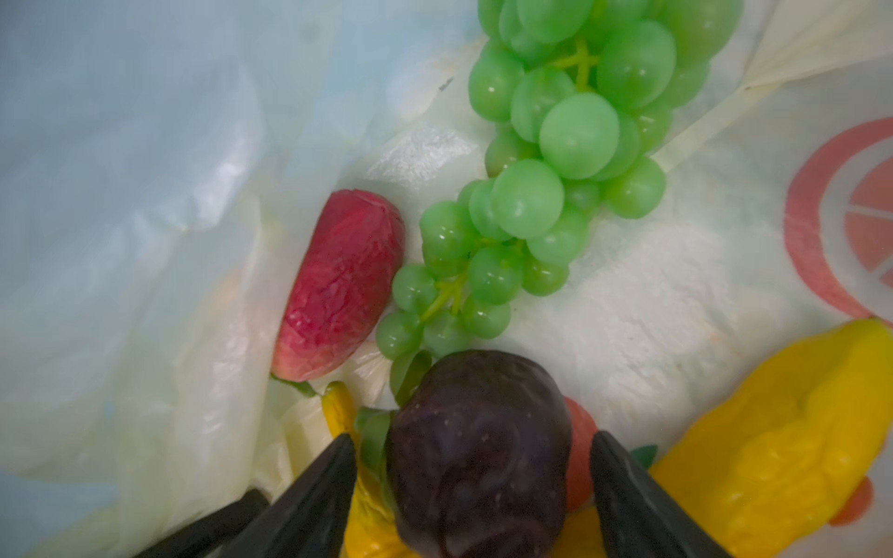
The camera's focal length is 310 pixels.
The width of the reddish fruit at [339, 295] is 3 centimeters.
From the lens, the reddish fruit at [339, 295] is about 11 centimeters away.
